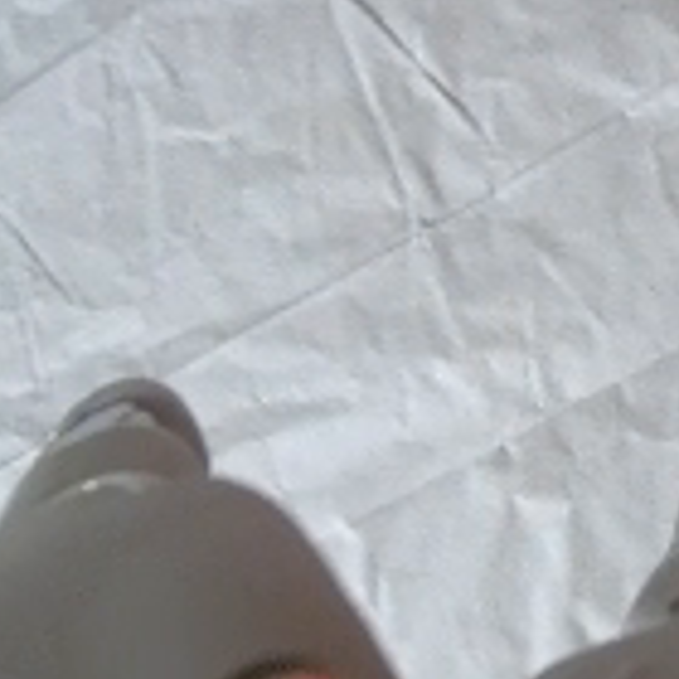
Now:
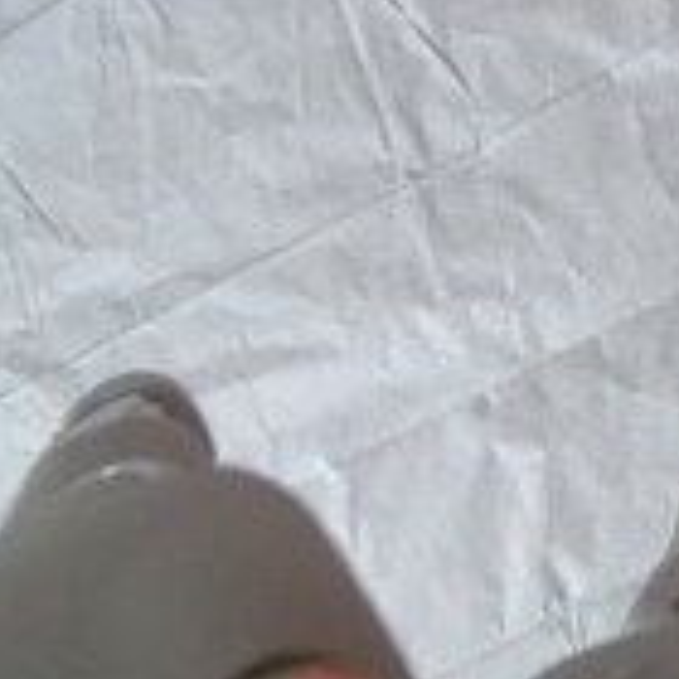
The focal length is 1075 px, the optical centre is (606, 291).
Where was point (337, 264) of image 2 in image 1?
[350, 316]
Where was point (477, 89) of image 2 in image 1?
[491, 134]
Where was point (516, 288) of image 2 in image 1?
[535, 336]
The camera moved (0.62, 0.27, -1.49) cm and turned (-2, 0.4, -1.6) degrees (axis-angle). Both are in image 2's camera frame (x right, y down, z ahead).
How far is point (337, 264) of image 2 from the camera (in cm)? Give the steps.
Same point in image 1: (350, 316)
Lens distortion: small
With the camera's turn undone = (350, 316) rotated by (2, -0.4, 1.6) degrees = (342, 271)
Disparity in y = 271 - 264 = 7 px, too small to triangulate
Depth ≈ 60.7 cm
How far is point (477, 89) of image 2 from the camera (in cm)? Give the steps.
Same point in image 1: (491, 134)
Lens distortion: small, but non-square pixels can throw off triangulation
Depth ≈ 60.0 cm
